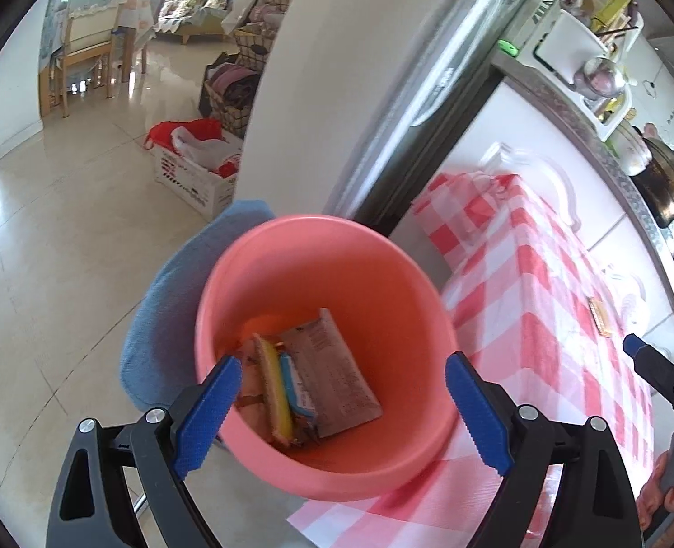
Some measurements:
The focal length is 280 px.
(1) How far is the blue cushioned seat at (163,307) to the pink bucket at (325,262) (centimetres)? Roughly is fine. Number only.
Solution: 16
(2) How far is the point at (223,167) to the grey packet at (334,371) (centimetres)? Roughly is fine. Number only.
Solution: 78
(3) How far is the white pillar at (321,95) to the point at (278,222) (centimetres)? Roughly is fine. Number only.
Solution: 21
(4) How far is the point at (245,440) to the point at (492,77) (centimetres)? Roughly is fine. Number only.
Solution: 67
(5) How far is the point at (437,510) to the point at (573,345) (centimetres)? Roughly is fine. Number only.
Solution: 20
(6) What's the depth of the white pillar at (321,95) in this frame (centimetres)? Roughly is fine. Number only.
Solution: 30
